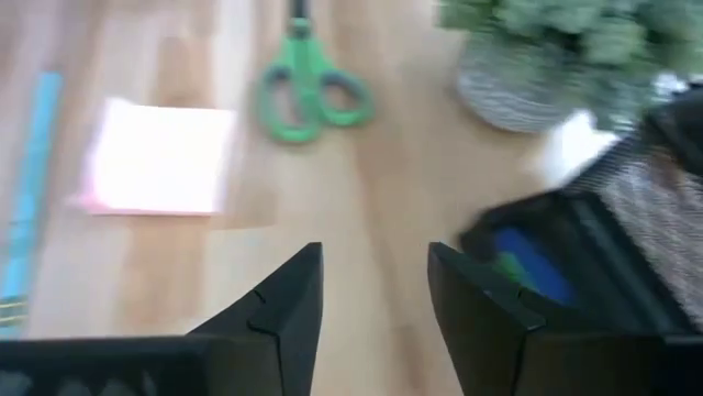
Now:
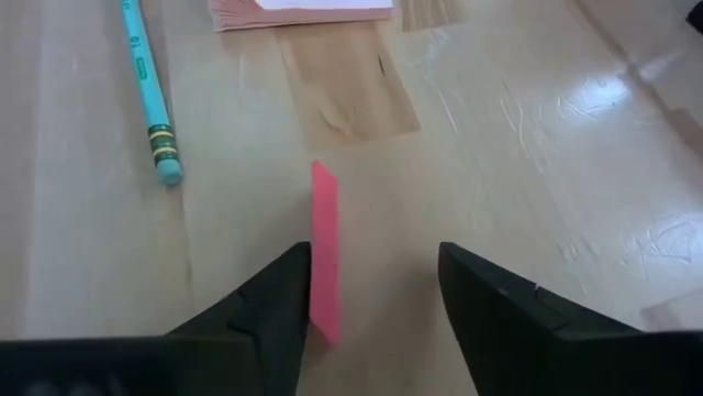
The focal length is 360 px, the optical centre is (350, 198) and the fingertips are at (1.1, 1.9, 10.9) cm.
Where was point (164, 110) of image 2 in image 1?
[22, 282]
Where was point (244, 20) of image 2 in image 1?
[106, 211]
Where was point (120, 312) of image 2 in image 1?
out of view
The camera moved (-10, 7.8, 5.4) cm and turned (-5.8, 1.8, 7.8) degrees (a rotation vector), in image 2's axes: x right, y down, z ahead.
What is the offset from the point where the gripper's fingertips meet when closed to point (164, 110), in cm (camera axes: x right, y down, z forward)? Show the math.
In image 1: (22, 282)
Lens distortion: small
With the camera's turn undone = (22, 282) rotated by (5.8, -1.8, -7.8) degrees = (21, 291)
Parallax in y = 291 − 110 = 181 px
Pixels from centre = 291 − 198 = 93 px
Depth = (focal length × move down − pixels from centre × move ahead) / parallax = (360 × 7.8 − 93 × 5.4) / 181 = (2808 − 502.2) / 181 = 2305.8 / 181 = 12.7 cm
Right of the camera = (x − centre x) × depth / focal length = (164 − 350) × 12.7 / 360 = -6.6 cm
Down from the camera = (y − centre y) × depth / focal length = (110 − 198) × 12.7 / 360 = -3.1 cm
From the fingertips = (right, down, depth) − fingertips = (-6.6, -3.1, 12.7) − (1.1, 1.9, 10.9) = (-7.7, -5.0, 1.8) cm
Between the fingers? no
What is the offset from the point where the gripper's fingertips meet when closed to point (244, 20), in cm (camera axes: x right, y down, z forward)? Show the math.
In image 1: (106, 211)
Lens distortion: small
With the camera's turn undone = (106, 211) rotated by (5.8, -1.8, -7.8) degrees = (92, 209)
Parallax in y = 209 − 20 = 189 px
Pixels from centre = 209 − 198 = 11 px
Depth = (focal length × move down − pixels from centre × move ahead) / parallax = (360 × 7.8 − 11 × 5.4) / 189 = (2808 − 59.4) / 189 = 2748.6 / 189 = 14.5 cm
Right of the camera = (x − centre x) × depth / focal length = (244 − 350) × 14.5 / 360 = -4.3 cm
Down from the camera = (y − centre y) × depth / focal length = (20 − 198) × 14.5 / 360 = -7.2 cm
From the fingertips = (right, down, depth) − fingertips = (-4.3, -7.2, 14.5) − (1.1, 1.9, 10.9) = (-5.4, -9.1, 3.6) cm
Between the fingers? no
